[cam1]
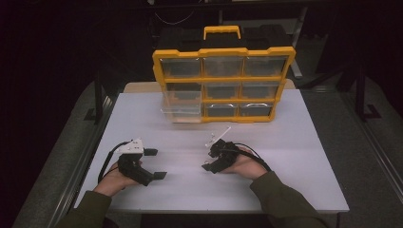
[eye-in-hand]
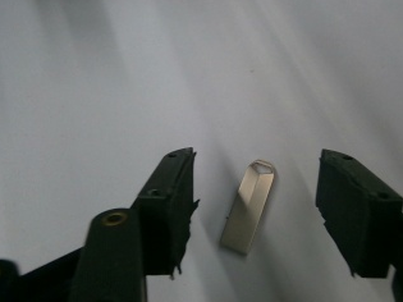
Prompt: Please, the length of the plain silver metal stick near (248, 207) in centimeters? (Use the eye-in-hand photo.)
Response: ~4.0 centimetres

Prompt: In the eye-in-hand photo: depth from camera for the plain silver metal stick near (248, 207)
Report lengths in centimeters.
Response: ~11.6 centimetres

